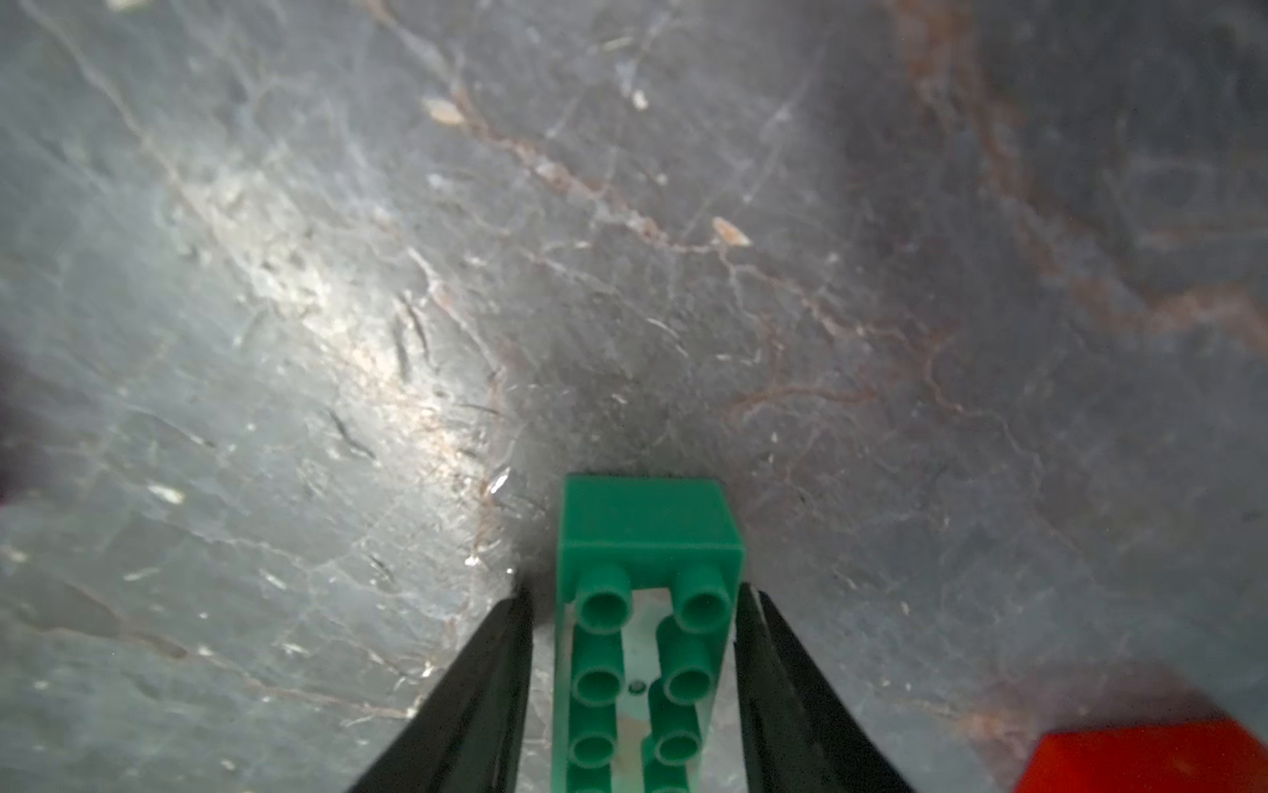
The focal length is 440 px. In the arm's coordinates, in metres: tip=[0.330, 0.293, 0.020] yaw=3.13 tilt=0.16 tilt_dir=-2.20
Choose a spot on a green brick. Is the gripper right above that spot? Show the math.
Green brick: at (644, 618)
Spot straight below the gripper: (628, 637)
Gap right in the image: about 0.002 m
Gap up in the image: about 0.016 m
Image right, in the arm's axes = (cos(yaw), sin(yaw)) = (cos(3.13), sin(3.13)) = (-1.000, 0.012)
Image up, in the arm's axes = (-sin(yaw), cos(yaw)) = (-0.012, -1.000)
Move = gap right * image right + gap up * image up = 0.002 * (-1.000, 0.012) + 0.016 * (-0.012, -1.000) = (-0.002, -0.016) m
Target = tip + move = (0.330, 0.293) + (-0.002, -0.016) = (0.328, 0.277) m
Length of the move = sqrt((-0.002)^2 + (-0.016)^2) = 0.016 m
Lined up (within 0.02 m)? 0.016 < 0.02, so yes
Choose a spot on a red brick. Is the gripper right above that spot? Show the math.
Red brick: at (1140, 758)
Spot straight below the gripper: (628, 637)
Gap right in the image: about 0.147 m
Gap up in the image: about -0.054 m
Image right, in the arm's axes = (cos(yaw), sin(yaw)) = (cos(3.13), sin(3.13)) = (-1.000, 0.012)
Image up, in the arm's axes = (-sin(yaw), cos(yaw)) = (-0.012, -1.000)
Move = gap right * image right + gap up * image up = 0.147 * (-1.000, 0.012) + (-0.054) * (-0.012, -1.000) = (-0.146, 0.056) m
Target = tip + move = (0.330, 0.293) + (-0.146, 0.056) = (0.184, 0.349) m
Length of the move = sqrt((-0.146)^2 + 0.056^2) = 0.156 m
Lined up (within 0.02 m)? 0.156 >= 0.02, so no
